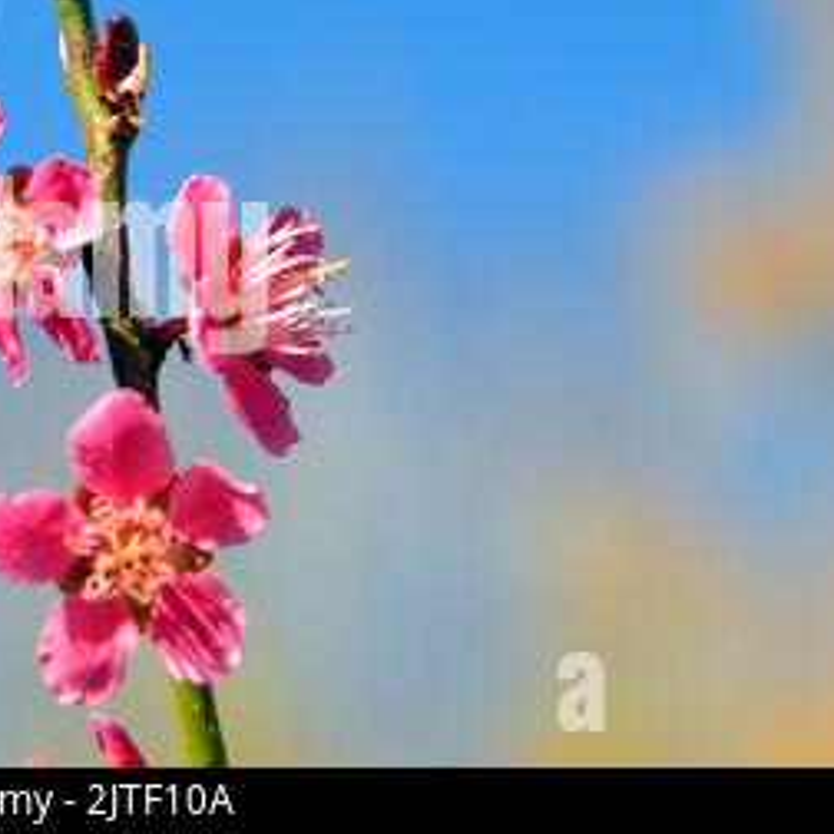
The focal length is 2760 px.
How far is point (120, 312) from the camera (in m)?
0.22
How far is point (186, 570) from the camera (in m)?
0.23
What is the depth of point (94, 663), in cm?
22.7
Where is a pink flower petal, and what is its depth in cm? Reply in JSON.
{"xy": [28, 537], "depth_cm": 23.1}
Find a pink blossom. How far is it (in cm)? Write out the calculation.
Pixel: (127, 554)
Edge pixels: (114, 392), (114, 693)
Size in the image = 693 - 392 = 301 px
True size ≈ 2.5 cm
Distance = focal length × true size / size in the image = 2760 × 2.5 / 301 = 22.9 cm
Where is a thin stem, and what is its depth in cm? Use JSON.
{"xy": [114, 183], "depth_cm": 22.5}
